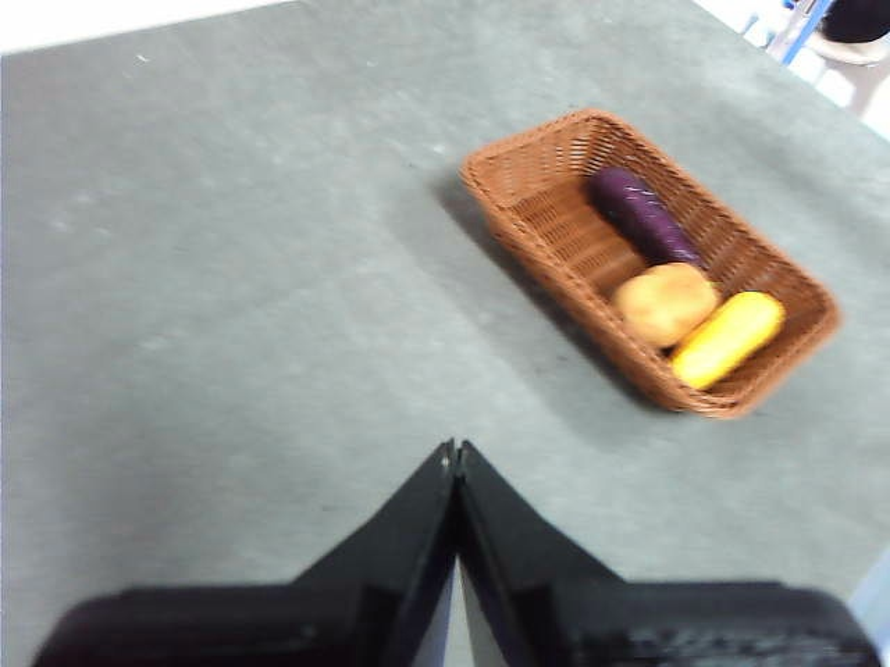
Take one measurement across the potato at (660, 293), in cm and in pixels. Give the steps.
Real size ≈ 6.1 cm
Opposite edges: (643, 272), (691, 332)
Size in the image = sqrt((691 - 643)^2 + (332 - 272)^2) = 77 px
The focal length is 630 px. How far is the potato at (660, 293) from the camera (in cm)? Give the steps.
Distance = focal length * real size / size in the image = 630 * 6.1 / 77 = 49.9 cm
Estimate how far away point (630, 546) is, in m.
0.428
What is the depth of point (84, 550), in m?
0.362
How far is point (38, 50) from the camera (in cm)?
61.0
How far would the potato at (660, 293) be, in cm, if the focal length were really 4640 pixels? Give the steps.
Distance = focal length * real size / size in the image = 4640 * 6.1 / 77 = 367.6 cm
